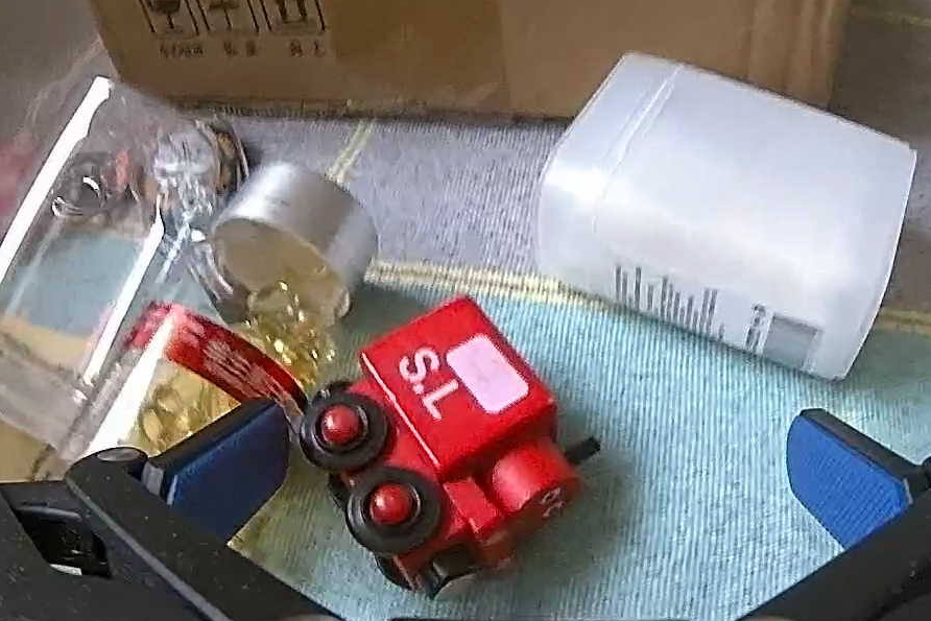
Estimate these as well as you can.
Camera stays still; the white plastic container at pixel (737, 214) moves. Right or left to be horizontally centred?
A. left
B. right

A

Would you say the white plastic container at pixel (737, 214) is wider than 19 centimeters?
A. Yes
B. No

B

